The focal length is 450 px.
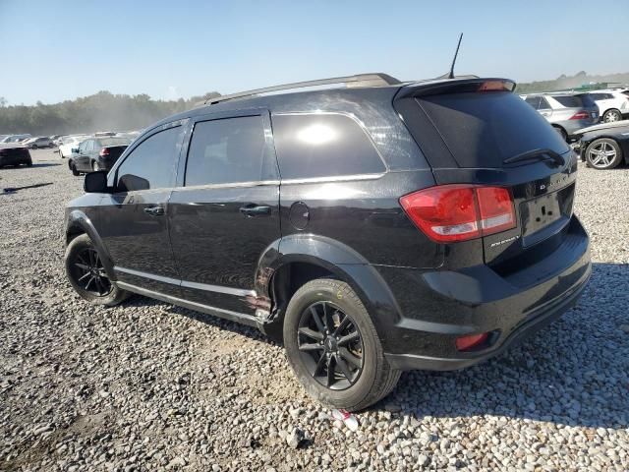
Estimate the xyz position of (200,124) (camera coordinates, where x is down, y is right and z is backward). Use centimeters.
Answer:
(-83, -84, -331)

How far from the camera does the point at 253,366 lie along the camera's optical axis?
3154 millimetres

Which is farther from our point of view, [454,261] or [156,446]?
[156,446]

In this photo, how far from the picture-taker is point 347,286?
2402 millimetres

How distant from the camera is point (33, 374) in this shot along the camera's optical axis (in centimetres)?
330

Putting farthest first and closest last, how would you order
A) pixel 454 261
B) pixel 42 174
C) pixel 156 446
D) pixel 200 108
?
pixel 42 174, pixel 200 108, pixel 156 446, pixel 454 261

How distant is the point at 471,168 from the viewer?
212 centimetres

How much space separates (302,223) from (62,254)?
549 centimetres

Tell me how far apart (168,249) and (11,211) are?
9624 millimetres

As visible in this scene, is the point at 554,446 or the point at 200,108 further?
the point at 200,108

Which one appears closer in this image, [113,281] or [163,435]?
[163,435]

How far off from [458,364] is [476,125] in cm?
122

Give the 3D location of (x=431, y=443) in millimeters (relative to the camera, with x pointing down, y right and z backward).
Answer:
(1073, 606, -2297)

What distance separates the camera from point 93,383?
3.11m

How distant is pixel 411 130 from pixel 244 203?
1143 millimetres

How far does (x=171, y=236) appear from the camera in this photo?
3.37 m

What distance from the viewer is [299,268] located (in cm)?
273

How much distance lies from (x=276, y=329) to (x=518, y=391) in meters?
1.50

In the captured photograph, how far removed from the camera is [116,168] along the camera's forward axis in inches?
162

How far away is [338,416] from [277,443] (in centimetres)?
38

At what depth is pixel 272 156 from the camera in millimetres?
2773

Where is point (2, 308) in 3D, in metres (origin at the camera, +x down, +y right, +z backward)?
(0.75, -3.23, -4.61)

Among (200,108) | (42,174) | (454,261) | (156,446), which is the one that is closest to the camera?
(454,261)
